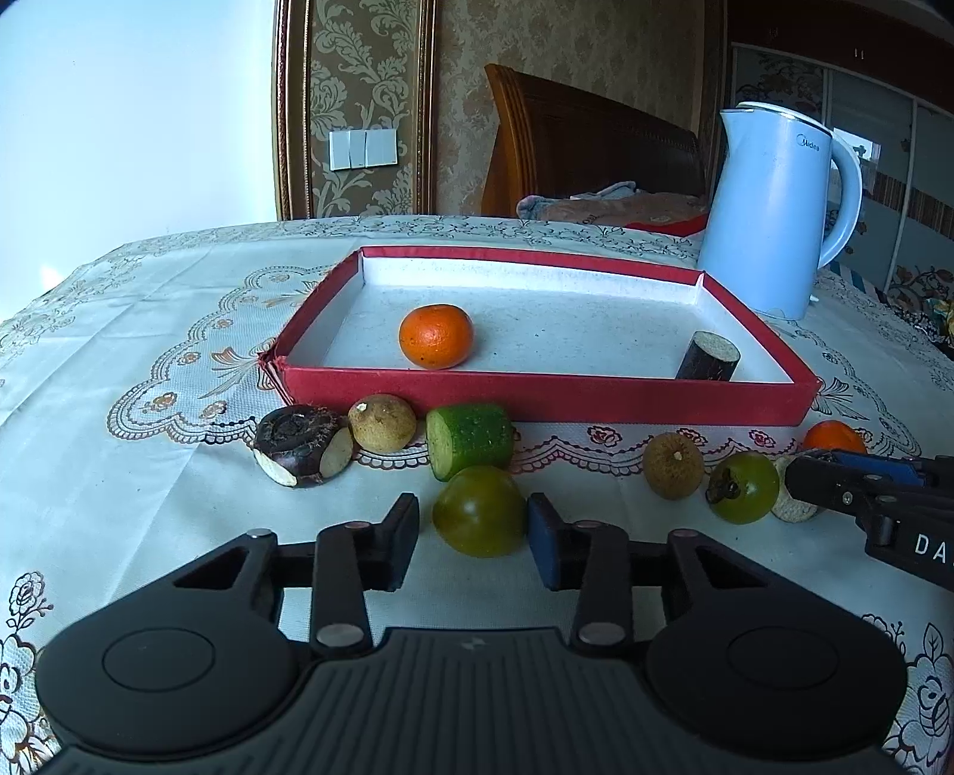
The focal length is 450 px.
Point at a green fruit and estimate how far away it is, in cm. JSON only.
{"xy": [480, 511], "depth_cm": 14.1}
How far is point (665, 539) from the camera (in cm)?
16.9
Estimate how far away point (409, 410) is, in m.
0.20
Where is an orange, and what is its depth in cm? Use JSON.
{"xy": [833, 437], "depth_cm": 18.3}
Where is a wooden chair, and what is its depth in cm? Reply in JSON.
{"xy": [573, 143], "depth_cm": 129.1}
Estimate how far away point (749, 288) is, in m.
0.41
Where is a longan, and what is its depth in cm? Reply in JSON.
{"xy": [382, 422], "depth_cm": 19.5}
